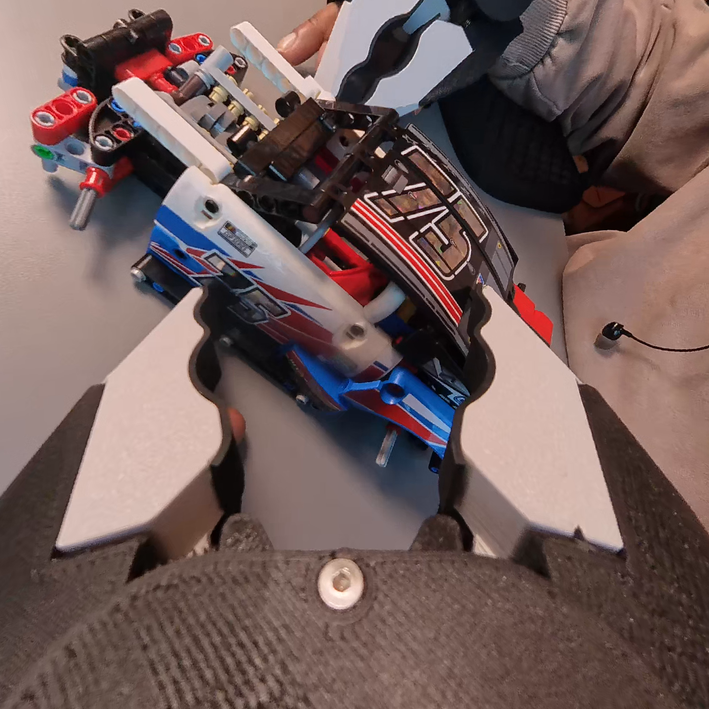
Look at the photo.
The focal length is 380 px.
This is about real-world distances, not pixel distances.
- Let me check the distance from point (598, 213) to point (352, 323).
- ~51.3 cm
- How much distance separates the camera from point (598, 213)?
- ~49.3 cm
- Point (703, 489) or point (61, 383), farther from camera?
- point (703, 489)
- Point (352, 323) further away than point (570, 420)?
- yes
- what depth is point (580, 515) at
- ~6.6 cm
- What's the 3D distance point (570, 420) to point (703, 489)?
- ~26.1 cm
